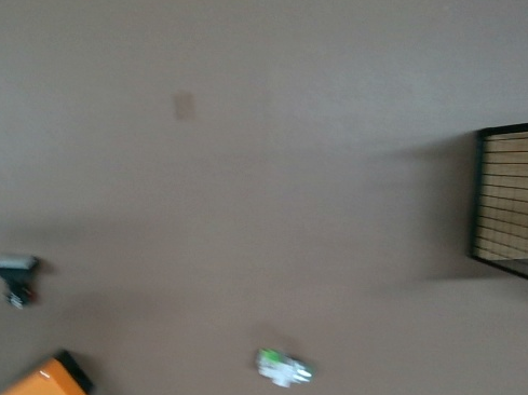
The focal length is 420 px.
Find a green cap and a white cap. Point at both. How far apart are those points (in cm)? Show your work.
Green cap: at (284, 369), depth ~ 52.6 cm
White cap: at (14, 273), depth ~ 49.7 cm
Offset in the image plane ~ 34.8 cm
Depth offset = 52.6 - 49.7 = 2.9 cm
Distance = sqrt(offset in the image plane**2 + depth offset**2) = sqrt(34.8**2 + 2.9**2) = 34.9 cm
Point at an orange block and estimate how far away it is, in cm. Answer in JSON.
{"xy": [41, 392], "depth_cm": 49.6}
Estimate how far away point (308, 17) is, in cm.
46.7
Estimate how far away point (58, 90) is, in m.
0.48
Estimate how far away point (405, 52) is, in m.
0.47
